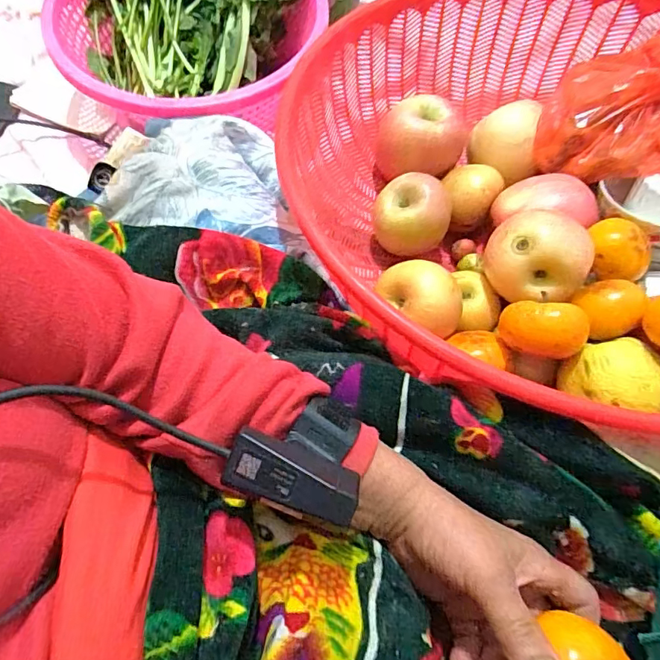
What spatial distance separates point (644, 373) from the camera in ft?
1.217

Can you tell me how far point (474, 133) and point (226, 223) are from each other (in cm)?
33.4

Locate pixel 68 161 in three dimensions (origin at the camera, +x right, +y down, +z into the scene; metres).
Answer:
(-0.324, -0.207, 0.560)

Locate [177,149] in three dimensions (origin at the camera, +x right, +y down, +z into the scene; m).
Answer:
(-0.136, -0.157, 0.407)

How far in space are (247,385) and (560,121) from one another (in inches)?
17.73

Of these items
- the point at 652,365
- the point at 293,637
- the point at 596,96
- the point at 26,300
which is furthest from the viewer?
the point at 596,96

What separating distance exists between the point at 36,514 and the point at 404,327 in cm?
23.3

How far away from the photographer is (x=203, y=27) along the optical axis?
0.568m

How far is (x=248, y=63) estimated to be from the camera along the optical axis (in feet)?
1.822

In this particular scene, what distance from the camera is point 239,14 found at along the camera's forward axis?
1.789 ft

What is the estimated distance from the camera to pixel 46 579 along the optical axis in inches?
8.17

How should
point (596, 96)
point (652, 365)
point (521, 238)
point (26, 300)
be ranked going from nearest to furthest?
point (26, 300)
point (652, 365)
point (521, 238)
point (596, 96)

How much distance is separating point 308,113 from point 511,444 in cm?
40.5

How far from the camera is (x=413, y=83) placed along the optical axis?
660 millimetres

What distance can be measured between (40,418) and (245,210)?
0.833 ft

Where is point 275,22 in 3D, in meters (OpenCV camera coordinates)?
(-0.067, -0.360, 0.564)

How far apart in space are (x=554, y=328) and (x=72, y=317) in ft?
1.101

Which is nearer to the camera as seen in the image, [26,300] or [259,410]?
[26,300]

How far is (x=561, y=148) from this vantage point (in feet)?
1.710

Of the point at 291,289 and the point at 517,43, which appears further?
the point at 517,43

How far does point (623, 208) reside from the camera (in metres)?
0.479

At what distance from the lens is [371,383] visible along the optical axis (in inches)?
12.79

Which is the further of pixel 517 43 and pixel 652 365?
pixel 517 43
